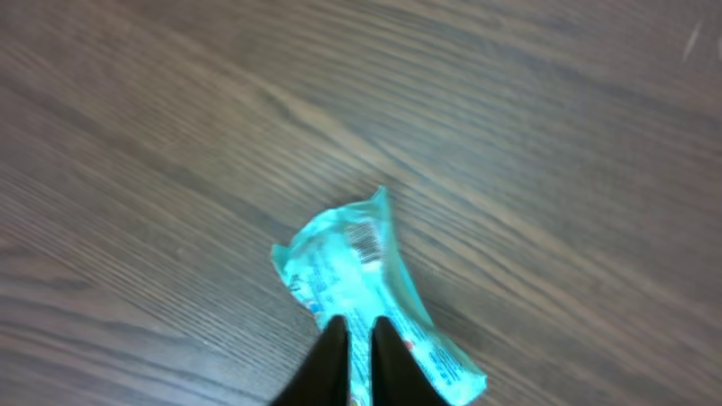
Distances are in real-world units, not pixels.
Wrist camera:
What's the as-the-crow-flies distance from the spot at pixel (81, 20) to the spot at pixel (360, 47)? A rough figure will do.
Answer:
Around 0.18 metres.
distance the spot at pixel (71, 328) and the spot at pixel (628, 34)
A rough figure will do.
Answer:
My estimate is 0.39 metres.
I need the actual distance from the spot at pixel (194, 67) to the spot at pixel (393, 157), not the on-screen one. A rough figure will do.
Answer:
I'd say 0.14 metres.
What depth does the camera see the spot at pixel (71, 328) at? A rough figure will do.
Answer:
It's 0.23 metres away.
From the camera, how far is the spot at pixel (81, 20)? A rough figure will do.
Answer:
0.23 metres from the camera.
Is the spot at pixel (628, 34) less than 0.09 metres out from the lens?
Answer:
No.
Is the spot at pixel (194, 67) more distant from the camera than 0.4 metres?
Answer:
No.
How far is the spot at pixel (393, 157) from where the picture was taken? A rough figure will do.
Answer:
The depth is 0.22 metres.
